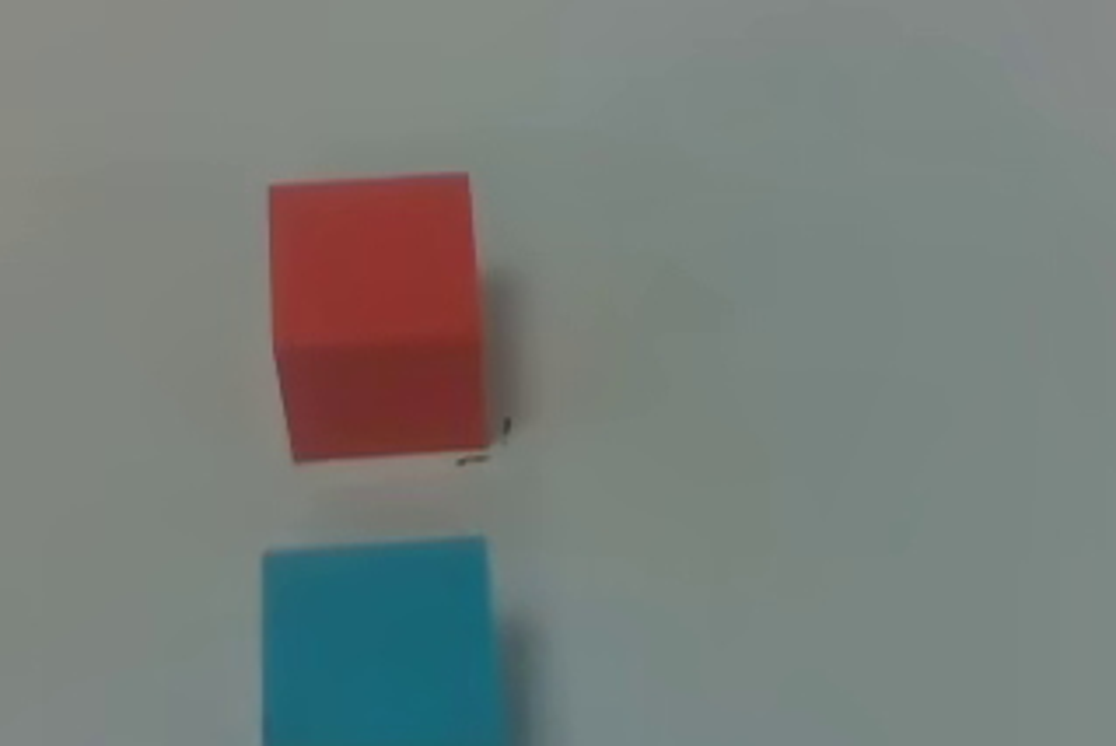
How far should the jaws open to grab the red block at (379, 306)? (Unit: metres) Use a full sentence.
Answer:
The span of the red block at (379, 306) from edge to edge is 0.040 m.
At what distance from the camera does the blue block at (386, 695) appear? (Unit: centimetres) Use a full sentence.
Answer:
Along the camera's viewing axis, the blue block at (386, 695) is 35.7 cm out.
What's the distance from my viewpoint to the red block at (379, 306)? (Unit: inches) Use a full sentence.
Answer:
From where the picture was taken, the red block at (379, 306) is about 15.9 in away.
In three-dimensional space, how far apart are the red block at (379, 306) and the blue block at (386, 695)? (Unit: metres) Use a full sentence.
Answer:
The estimated distance from the blue block at (386, 695) to the red block at (379, 306) is 0.084 m.
